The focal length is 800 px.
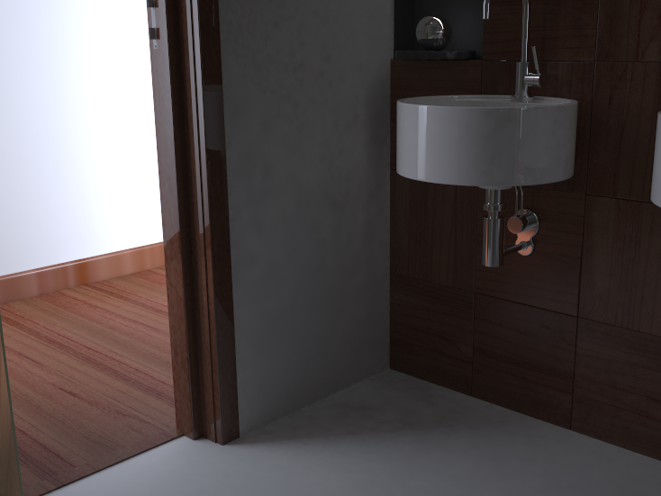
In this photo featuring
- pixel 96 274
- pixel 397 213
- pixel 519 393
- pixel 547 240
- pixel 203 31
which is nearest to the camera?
pixel 203 31

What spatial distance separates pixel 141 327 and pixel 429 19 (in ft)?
5.05

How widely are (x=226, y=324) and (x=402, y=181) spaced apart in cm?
69

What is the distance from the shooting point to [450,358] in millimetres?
2334

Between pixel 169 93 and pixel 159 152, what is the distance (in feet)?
0.53

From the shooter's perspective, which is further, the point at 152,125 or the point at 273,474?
the point at 152,125

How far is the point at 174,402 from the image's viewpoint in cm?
230

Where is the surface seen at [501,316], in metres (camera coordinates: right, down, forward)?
(0.47, 0.19, 2.18)

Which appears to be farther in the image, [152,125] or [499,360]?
[152,125]

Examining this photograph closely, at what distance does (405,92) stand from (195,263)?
2.56 ft

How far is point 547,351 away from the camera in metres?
2.09

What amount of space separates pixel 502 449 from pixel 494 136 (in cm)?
82

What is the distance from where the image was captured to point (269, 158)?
2019 millimetres

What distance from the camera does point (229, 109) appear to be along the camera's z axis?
190 cm

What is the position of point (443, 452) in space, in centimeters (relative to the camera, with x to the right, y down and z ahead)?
(28, 51, 200)

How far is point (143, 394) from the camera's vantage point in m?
2.36

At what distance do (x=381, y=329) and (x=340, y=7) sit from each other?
96 cm

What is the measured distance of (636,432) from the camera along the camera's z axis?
196 cm

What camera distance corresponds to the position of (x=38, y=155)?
3.25m

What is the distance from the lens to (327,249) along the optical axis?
222cm

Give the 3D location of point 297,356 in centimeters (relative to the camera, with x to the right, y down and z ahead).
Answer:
(-9, 30, 221)

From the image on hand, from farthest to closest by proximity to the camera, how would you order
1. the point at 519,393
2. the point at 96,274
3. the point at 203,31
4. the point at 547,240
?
the point at 96,274 > the point at 519,393 > the point at 547,240 > the point at 203,31

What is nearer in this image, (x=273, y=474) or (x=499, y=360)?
(x=273, y=474)
